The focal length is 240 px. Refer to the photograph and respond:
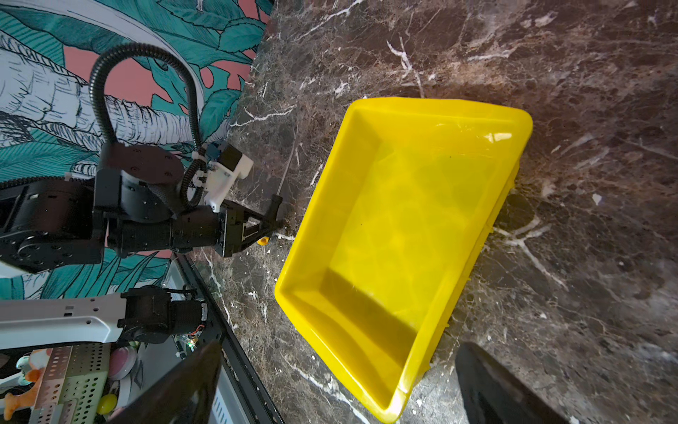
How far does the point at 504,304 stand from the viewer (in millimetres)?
211

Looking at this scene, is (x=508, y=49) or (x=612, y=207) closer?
(x=612, y=207)

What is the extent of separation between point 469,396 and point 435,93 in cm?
30.3

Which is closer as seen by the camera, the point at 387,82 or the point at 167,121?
the point at 387,82

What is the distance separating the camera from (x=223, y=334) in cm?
46.6

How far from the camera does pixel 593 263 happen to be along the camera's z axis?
7.19 inches

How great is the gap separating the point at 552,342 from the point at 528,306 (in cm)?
2.7

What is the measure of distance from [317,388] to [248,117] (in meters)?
0.571

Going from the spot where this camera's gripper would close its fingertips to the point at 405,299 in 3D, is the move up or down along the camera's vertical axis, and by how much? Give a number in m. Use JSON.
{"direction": "down", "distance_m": 0.033}

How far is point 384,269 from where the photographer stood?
28.6 cm

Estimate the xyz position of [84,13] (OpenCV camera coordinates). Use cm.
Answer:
(-50.9, -38.8, 48.1)

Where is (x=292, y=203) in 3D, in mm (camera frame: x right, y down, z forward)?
(-77, -24, 425)

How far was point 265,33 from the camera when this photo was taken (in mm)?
650

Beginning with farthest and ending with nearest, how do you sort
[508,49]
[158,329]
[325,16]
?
[325,16] → [158,329] → [508,49]

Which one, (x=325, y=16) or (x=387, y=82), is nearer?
(x=387, y=82)

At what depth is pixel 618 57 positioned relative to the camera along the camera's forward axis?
197 millimetres

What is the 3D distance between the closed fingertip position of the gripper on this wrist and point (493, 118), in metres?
0.187

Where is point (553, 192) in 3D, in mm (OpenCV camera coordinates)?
(188, -22, 206)

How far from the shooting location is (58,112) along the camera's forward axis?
1.631 ft

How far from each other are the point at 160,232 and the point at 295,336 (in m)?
0.224

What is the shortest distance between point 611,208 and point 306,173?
1.183 ft

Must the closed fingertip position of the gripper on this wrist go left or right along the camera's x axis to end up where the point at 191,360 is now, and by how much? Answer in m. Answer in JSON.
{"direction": "left", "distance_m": 0.048}

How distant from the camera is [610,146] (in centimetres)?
18.9

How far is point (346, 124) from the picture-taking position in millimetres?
271

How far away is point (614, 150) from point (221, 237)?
0.424 meters

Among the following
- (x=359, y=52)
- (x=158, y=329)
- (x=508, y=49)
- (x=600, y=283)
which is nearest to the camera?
(x=600, y=283)

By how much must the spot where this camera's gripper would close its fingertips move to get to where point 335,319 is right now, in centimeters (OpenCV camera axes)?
(0.0, 6.5, 19.4)
